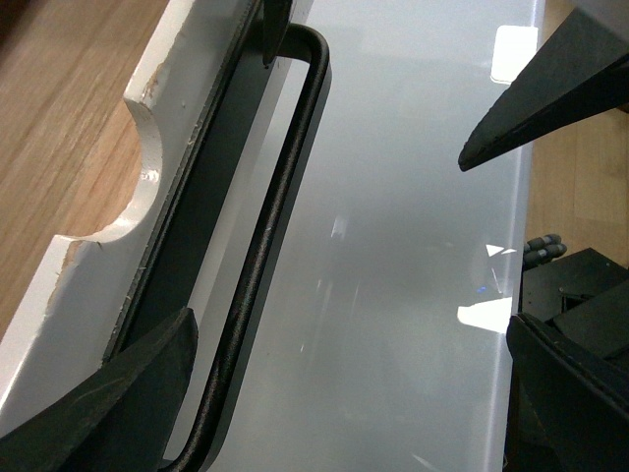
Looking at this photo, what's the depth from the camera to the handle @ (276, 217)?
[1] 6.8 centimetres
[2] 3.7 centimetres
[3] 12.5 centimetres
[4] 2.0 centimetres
[3] 12.5 centimetres

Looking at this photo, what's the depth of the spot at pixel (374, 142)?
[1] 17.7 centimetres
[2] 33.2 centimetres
[2] 33.2 centimetres

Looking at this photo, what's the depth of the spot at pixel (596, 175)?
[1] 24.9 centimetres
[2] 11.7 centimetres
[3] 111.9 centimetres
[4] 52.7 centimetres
[3] 111.9 centimetres

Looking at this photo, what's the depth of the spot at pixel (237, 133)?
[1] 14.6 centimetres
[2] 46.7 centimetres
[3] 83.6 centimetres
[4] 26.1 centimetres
[1] 14.6 centimetres

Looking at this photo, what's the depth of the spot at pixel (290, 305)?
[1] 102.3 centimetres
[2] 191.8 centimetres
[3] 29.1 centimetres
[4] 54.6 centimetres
[3] 29.1 centimetres

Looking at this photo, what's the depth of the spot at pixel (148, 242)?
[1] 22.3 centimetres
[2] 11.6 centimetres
[2] 11.6 centimetres

